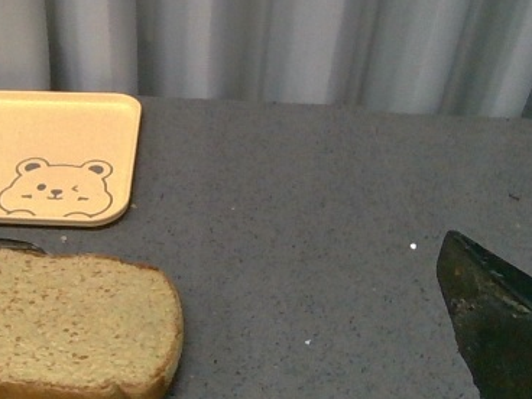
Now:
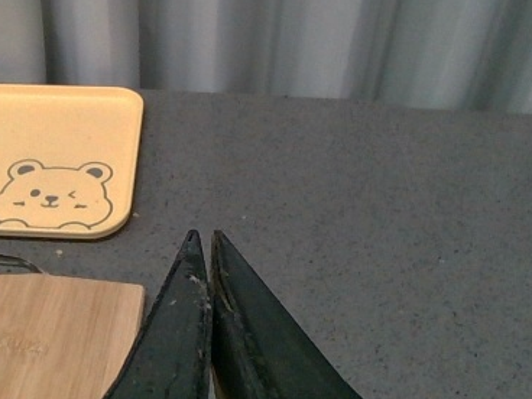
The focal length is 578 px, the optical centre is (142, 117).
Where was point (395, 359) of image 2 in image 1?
[366, 328]
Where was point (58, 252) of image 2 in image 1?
[63, 238]
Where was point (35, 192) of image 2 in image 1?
[41, 187]
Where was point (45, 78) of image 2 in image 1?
[49, 85]
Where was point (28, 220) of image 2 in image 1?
[35, 210]
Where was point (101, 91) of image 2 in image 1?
[102, 97]
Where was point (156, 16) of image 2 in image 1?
[153, 27]
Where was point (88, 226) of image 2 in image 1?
[90, 215]
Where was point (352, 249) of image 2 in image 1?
[331, 235]
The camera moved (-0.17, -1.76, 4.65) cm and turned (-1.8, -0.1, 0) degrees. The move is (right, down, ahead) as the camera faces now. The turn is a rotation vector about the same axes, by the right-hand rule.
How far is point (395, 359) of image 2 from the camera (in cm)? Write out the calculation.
Match in image 1: (366, 328)
Lens distortion: small
With the camera's turn undone = (366, 328) rotated by (1.8, 0.1, 0) degrees = (365, 308)
Shift in y = 308 - 359 = -51 px
Pixels from centre = 308 - 117 = 191 px
Depth = (focal length * move down - pixels from centre * move ahead) / shift = (578 * (-1.76) - 191 * 4.65) / (-51) = (-1017.28 - 888.15) / (-51) = -1905.43 / (-51) = 37.4 cm
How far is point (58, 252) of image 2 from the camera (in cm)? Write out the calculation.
Match in image 1: (63, 238)
Lens distortion: small
With the camera's turn undone = (63, 238) rotated by (1.8, 0.1, 0) degrees = (65, 219)
Shift in y = 219 - 252 = -33 px
Pixels from centre = 219 - 117 = 102 px
Depth = (focal length * move down - pixels from centre * move ahead) / shift = (578 * (-1.76) - 102 * 4.65) / (-33) = (-1017.28 - 474.3) / (-33) = -1491.58 / (-33) = 45.2 cm
